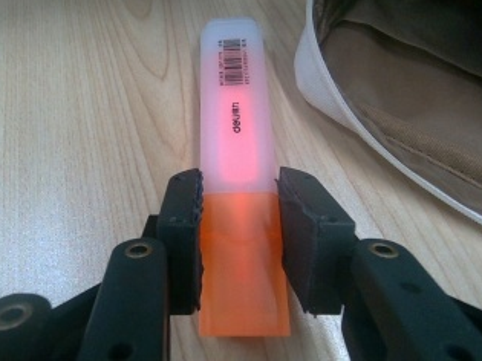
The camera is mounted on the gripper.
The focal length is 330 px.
The real width of the orange highlighter is roughly 1.9 cm.
The camera depth at the orange highlighter is 7.5 cm.
